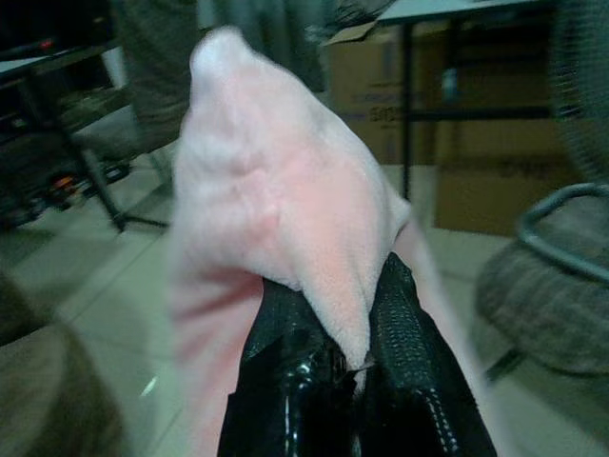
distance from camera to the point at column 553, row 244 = 550 millimetres
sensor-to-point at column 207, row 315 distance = 111 millimetres
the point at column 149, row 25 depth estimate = 1088 millimetres
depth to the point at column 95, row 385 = 803 millimetres
